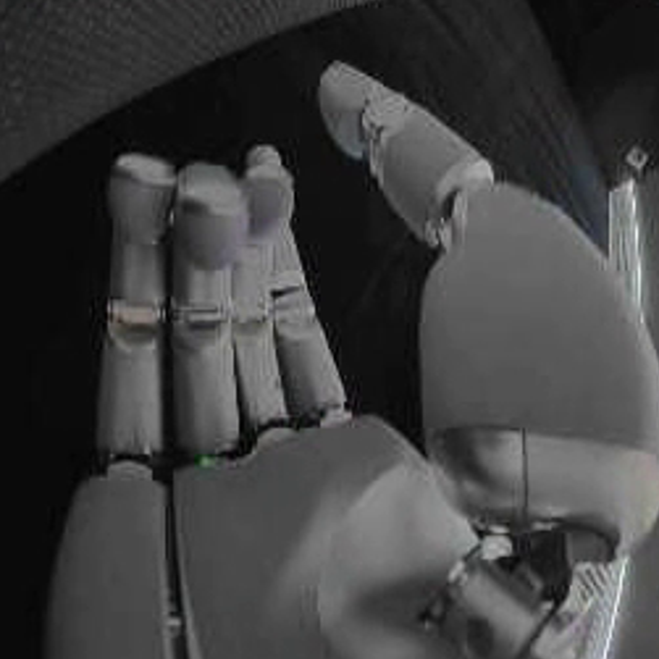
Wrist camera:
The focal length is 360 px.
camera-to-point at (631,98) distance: 7.7 ft.
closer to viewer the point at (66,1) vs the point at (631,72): The point at (66,1).
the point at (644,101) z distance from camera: 7.4 ft.
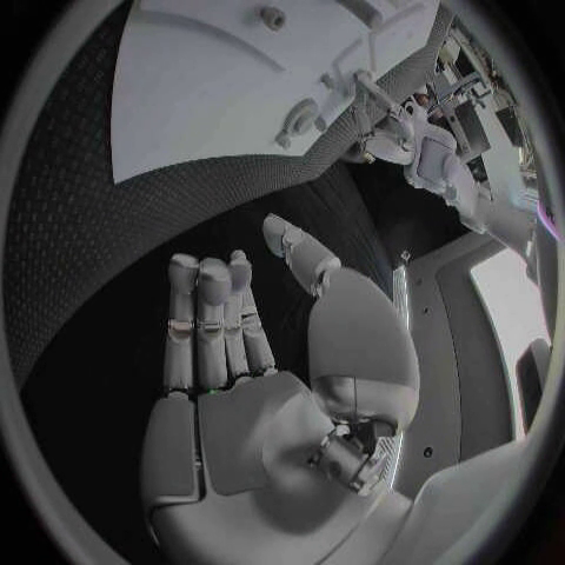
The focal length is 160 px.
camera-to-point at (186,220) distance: 0.8 ft.
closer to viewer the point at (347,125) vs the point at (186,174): The point at (186,174).
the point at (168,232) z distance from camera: 0.7 ft.
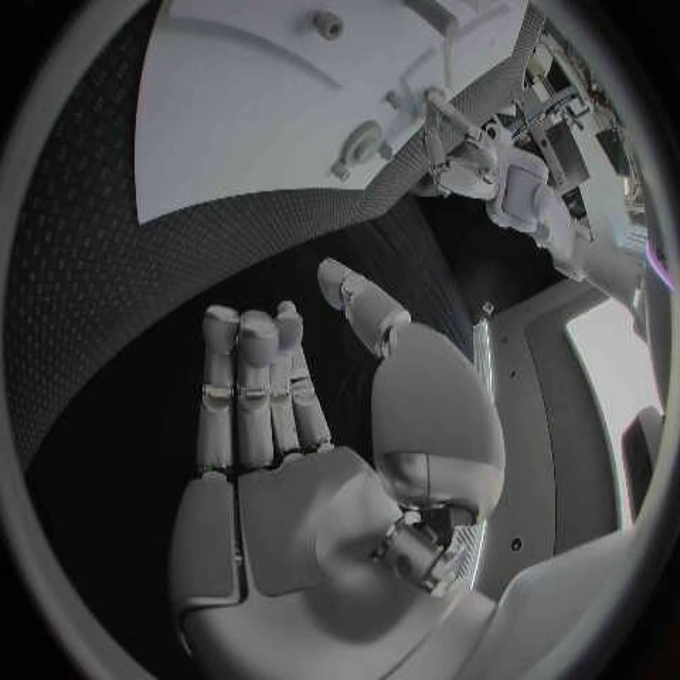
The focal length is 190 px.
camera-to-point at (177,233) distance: 0.4 ft.
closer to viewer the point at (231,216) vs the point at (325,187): The point at (231,216).
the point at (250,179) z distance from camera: 0.5 ft.
